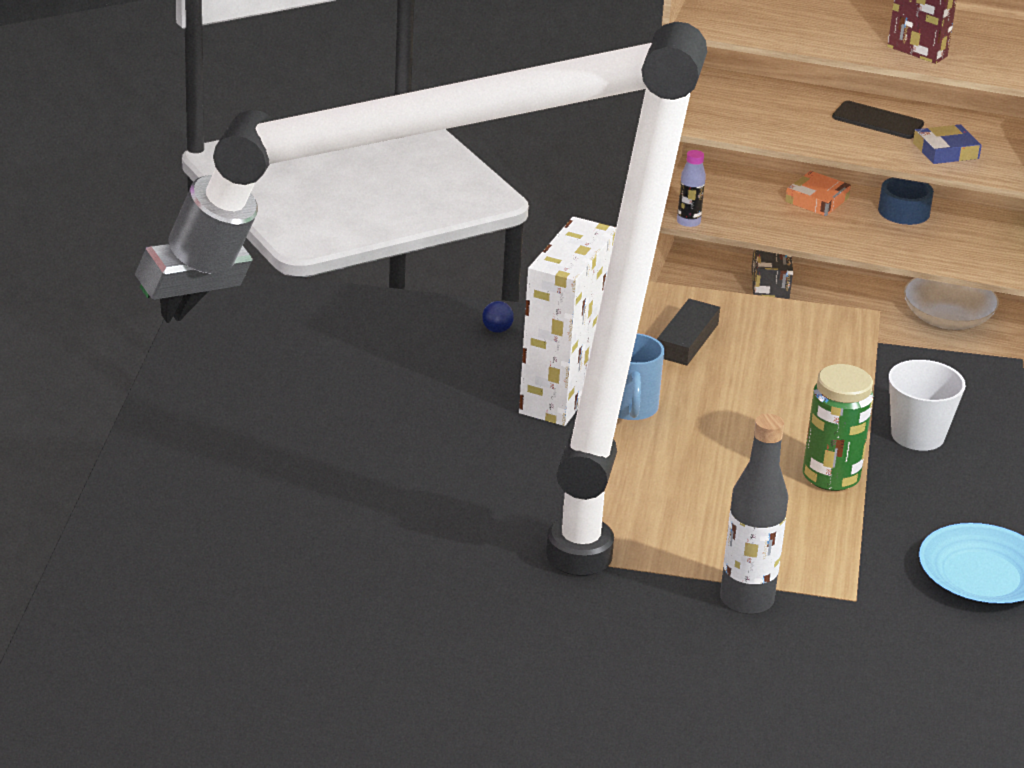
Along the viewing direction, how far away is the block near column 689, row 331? 3.19 m
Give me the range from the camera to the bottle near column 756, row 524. 2.69 m
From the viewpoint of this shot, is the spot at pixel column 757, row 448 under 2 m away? no
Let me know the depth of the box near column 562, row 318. 2.97 m
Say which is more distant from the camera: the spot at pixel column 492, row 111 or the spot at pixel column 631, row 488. the spot at pixel column 631, row 488
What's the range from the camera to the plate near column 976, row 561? 2.85 m
